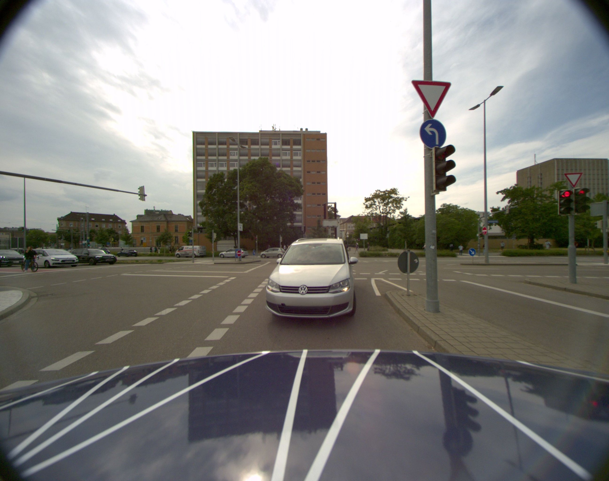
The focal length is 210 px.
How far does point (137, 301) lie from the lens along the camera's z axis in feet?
22.0

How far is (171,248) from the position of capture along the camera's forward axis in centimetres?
4707

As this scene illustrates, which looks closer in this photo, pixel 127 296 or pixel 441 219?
pixel 127 296

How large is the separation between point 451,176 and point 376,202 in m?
59.6

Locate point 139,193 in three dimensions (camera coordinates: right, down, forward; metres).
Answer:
(-12.87, -3.82, 16.54)

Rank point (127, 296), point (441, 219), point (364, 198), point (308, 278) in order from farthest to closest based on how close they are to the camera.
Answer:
point (364, 198)
point (441, 219)
point (127, 296)
point (308, 278)

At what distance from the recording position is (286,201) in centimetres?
4483

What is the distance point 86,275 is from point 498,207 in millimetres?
55036

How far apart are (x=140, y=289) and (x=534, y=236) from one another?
194 ft

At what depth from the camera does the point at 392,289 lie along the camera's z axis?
759 centimetres

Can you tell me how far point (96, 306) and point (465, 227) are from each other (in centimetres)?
3886

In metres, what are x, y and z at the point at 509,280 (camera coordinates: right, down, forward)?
(8.81, 1.62, 9.26)

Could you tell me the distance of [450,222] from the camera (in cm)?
3226

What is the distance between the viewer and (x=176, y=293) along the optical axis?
7.63 meters

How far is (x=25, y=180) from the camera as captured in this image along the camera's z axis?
1063 centimetres

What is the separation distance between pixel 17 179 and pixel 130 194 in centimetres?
526

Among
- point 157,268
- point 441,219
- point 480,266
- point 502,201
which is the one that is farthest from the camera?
point 502,201

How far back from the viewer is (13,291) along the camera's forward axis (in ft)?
29.5

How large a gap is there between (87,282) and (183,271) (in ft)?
14.6

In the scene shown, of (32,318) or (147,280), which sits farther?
(147,280)

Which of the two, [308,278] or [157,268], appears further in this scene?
[157,268]

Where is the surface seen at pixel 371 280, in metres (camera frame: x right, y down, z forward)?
(2.91, 1.66, 9.39)

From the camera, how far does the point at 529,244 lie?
39280mm
